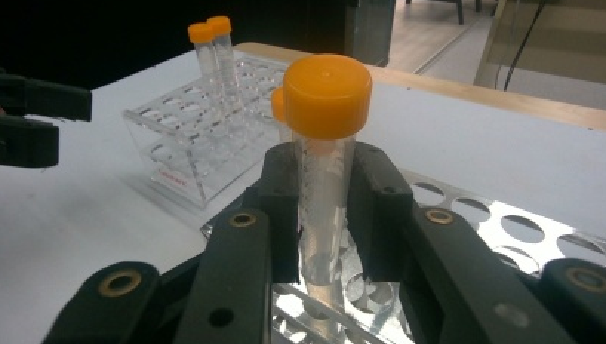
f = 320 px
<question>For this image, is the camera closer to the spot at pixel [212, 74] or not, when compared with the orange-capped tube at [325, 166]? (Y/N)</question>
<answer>N</answer>
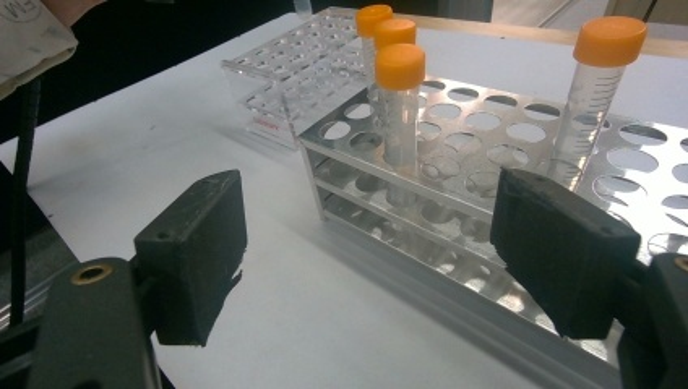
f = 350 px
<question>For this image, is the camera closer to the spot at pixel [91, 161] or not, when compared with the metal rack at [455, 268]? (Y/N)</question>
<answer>N</answer>
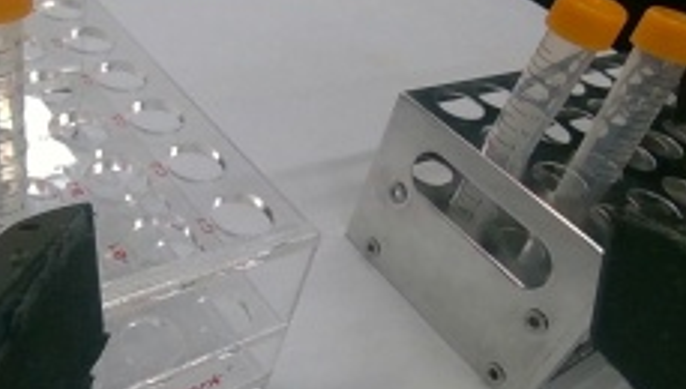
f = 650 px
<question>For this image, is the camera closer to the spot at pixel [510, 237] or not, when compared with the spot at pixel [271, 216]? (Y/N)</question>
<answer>N</answer>
